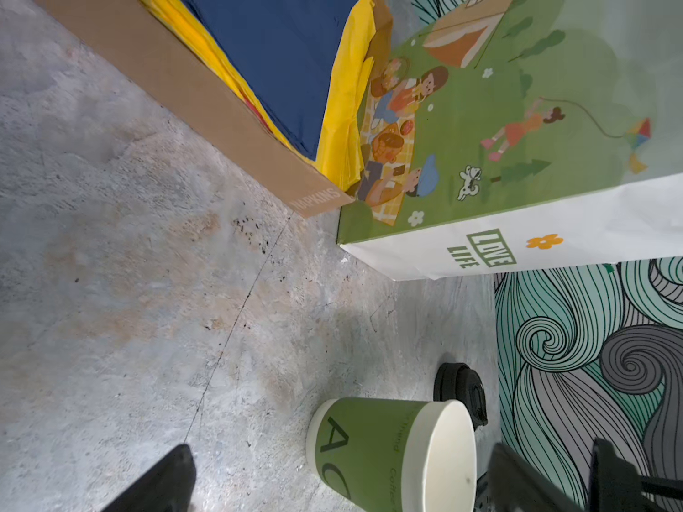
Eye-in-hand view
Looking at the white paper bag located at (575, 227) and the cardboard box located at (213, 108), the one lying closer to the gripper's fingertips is the cardboard box.
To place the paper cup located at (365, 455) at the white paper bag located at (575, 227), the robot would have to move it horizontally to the right in the image.
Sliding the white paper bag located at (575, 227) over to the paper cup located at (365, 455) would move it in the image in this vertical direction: down.
